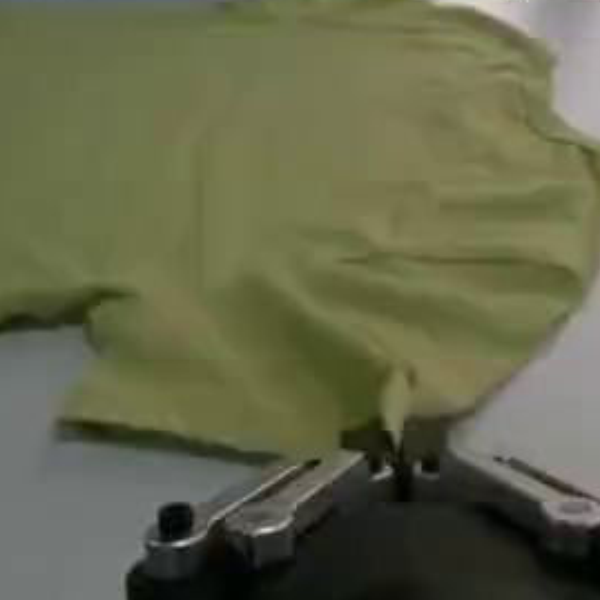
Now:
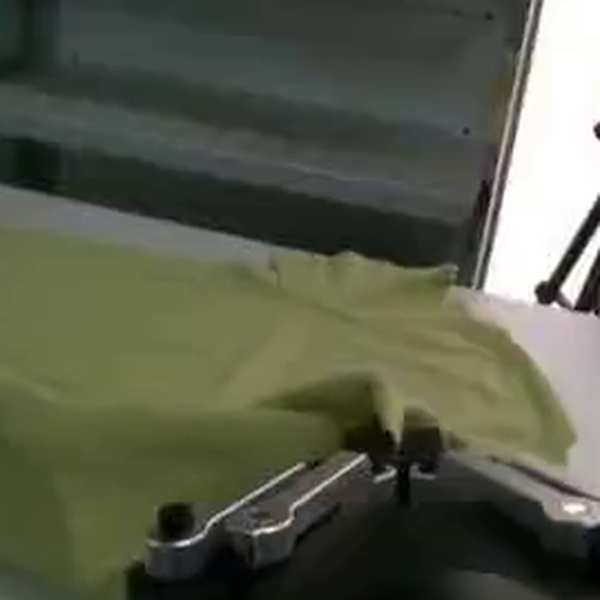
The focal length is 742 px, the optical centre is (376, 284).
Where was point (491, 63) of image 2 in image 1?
out of view
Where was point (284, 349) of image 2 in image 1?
[289, 52]
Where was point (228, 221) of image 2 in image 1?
hidden
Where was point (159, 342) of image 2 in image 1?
[179, 63]
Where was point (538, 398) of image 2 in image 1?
[518, 46]
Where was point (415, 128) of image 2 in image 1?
out of view
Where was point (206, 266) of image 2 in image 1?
[189, 10]
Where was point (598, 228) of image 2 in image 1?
out of view
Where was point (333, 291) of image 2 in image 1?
[312, 9]
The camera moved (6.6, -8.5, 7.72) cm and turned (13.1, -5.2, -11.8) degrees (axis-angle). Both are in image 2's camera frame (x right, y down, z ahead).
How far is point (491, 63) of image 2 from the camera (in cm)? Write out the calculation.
In image 1: out of view, so can't triangulate
Depth: about 126.5 cm
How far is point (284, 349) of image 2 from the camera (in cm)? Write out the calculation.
In image 1: (289, 52)
Lens distortion: small
Corrected for the turn = (289, 52) rotated by (-13.1, 5.2, 11.8) degrees = (389, 223)
Disparity in y = 223 - 349 = -126 px
Pixels from centre = 223 - 284 = -61 px
Depth = (focal length * move down - pixels from centre * move ahead) / disparity = (742 * (-8.5) - (-61) * 7.72) / (-126) = (-6307 - (-470.92)) / (-126) = -5836.08 / (-126) = 46.3 cm
